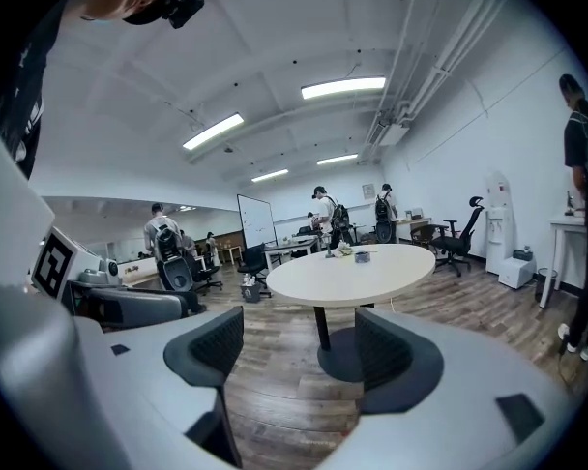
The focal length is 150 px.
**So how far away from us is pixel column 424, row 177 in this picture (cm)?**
275.5 centimetres

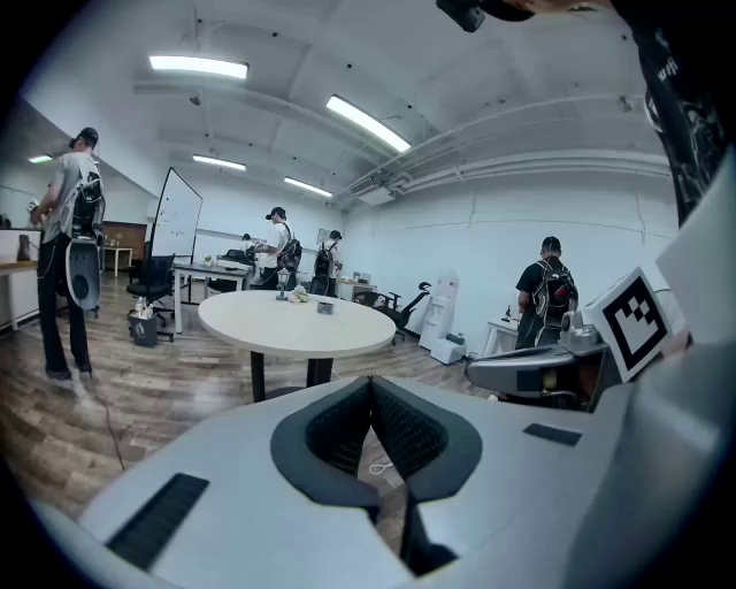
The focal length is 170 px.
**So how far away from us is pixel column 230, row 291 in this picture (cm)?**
229.1 centimetres

